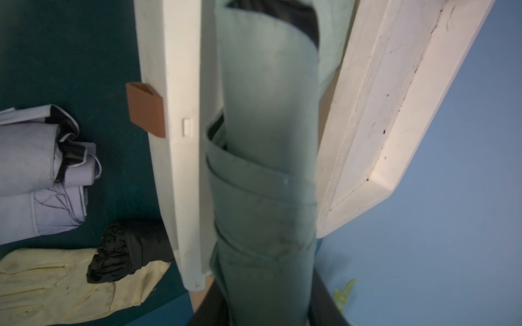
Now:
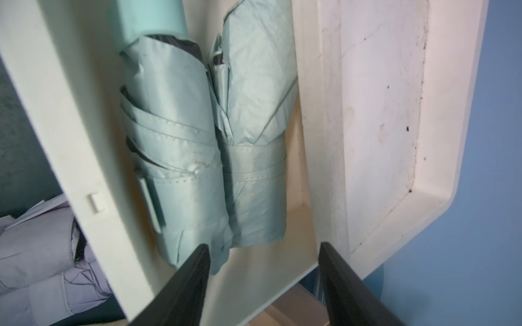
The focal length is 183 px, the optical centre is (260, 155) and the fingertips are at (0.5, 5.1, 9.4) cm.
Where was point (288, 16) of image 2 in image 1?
[351, 10]
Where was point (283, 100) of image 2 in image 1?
[324, 82]
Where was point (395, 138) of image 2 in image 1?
[376, 136]
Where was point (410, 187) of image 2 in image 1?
[368, 177]
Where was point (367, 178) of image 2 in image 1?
[352, 162]
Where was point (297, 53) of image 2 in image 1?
[348, 46]
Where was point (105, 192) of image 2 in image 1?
[195, 120]
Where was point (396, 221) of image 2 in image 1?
[355, 199]
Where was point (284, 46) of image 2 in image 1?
[340, 35]
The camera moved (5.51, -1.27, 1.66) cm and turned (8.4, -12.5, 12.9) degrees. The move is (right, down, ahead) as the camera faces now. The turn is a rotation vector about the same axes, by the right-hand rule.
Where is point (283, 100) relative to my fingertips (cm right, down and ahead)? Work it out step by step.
Same point in image 1: (324, 82)
Lens distortion: small
Without the rotation = (324, 82) rotated by (-8.4, 12.5, -12.9) degrees = (351, 89)
Disparity in x = 351 - 283 = 68 px
Pixels from centre = 351 - 260 = 91 px
Depth = (focal length · move right - pixels from centre · move ahead) / disparity = (183 · 5.51 - 91 · 1.66) / 68 = (1008.33 - 151.06) / 68 = 857.27 / 68 = 12.6 cm
Right of the camera ≈ 1.6 cm
Down from the camera ≈ -3.5 cm
Offset = (right, down, depth) - fingertips = (1.6, -3.5, 12.6) - (0.5, 5.1, 9.4) = (1.1, -8.6, 3.2) cm
If I closed now, would that point be between the fingertips? no
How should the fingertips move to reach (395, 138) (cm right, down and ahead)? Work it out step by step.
Same point in image 1: (376, 136)
Lens distortion: small
Without the rotation = (376, 136) rotated by (-8.4, 12.5, -12.9) degrees = (433, 127)
Disparity in x = 433 - 395 = 38 px
Pixels from centre = 433 - 260 = 173 px
Depth = (focal length · move right - pixels from centre · move ahead) / disparity = (183 · 5.51 - 173 · 1.66) / 38 = (1008.33 - 287.18) / 38 = 721.15 / 38 = 19.0 cm
Right of the camera = (x - centre x) · depth / focal length = (395 - 260) · 19.0 / 183 = 14.0 cm
Down from the camera = (y - centre y) · depth / focal length = (138 - 155) · 19.0 / 183 = -1.8 cm
Offset = (right, down, depth) - fingertips = (14.0, -1.8, 19.0) - (0.5, 5.1, 9.4) = (13.5, -6.9, 9.6) cm
If I closed now, would that point be between the fingertips? no
